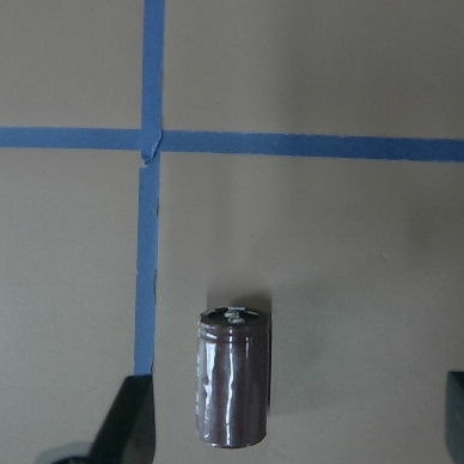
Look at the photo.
the capacitor at column 232, row 345 grasp width = 0.030 metres
the capacitor at column 232, row 345 long side = 0.056 metres
the capacitor at column 232, row 345 z-depth = 0.225 metres
